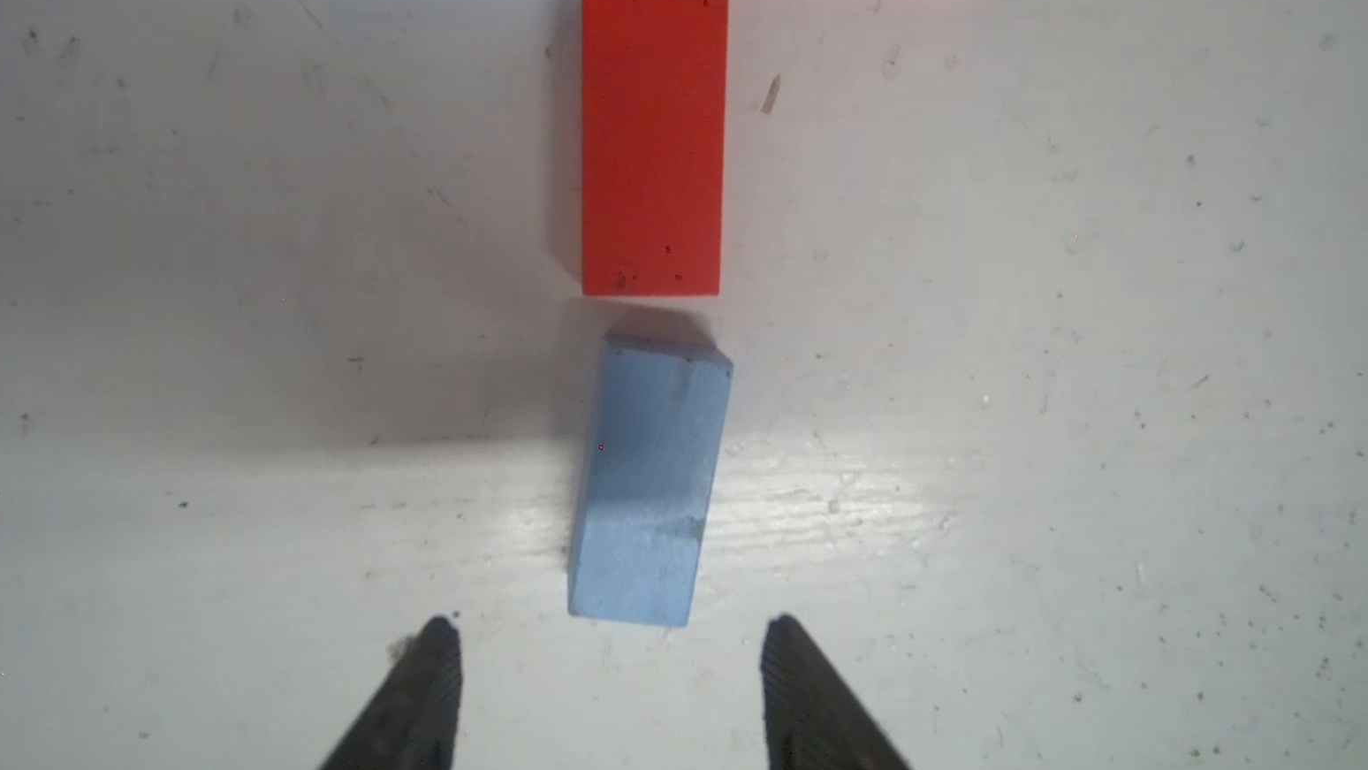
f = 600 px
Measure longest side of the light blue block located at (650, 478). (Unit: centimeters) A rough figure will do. Approx. 6 centimeters
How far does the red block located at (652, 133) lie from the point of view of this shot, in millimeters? Approx. 123 millimeters
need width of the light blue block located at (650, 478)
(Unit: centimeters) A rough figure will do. Approx. 3 centimeters
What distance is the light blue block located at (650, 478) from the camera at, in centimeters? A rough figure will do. Approx. 13 centimeters
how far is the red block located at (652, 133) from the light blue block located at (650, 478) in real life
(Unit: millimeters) Approx. 71 millimeters
